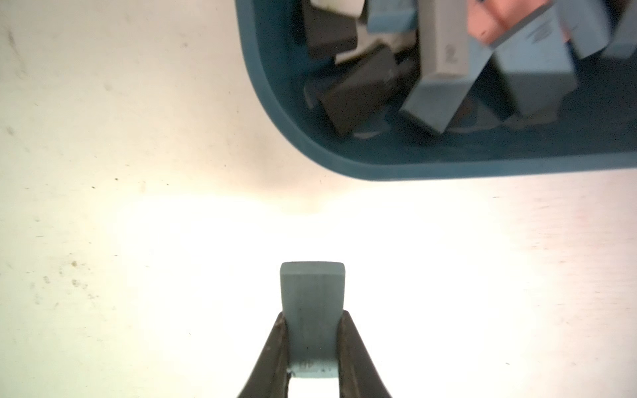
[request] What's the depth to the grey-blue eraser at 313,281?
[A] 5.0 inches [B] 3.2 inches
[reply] [B]
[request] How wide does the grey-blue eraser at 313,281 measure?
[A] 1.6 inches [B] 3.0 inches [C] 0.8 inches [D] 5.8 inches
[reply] [C]
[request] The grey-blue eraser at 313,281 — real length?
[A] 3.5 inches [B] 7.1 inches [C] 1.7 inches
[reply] [C]
